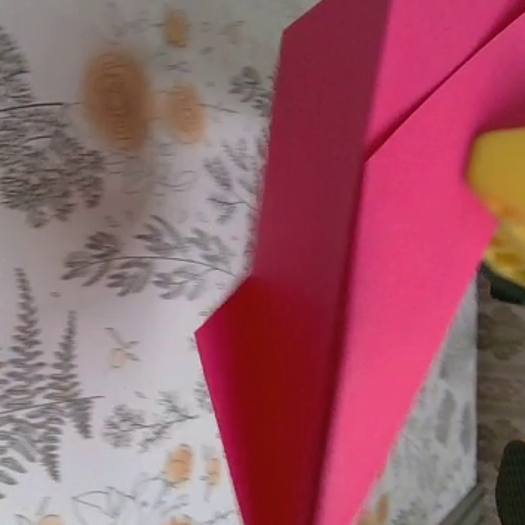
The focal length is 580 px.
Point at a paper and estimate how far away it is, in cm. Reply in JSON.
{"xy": [324, 344], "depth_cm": 14.1}
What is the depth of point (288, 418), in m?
0.148
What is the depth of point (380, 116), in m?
0.139
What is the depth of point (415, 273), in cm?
14.5
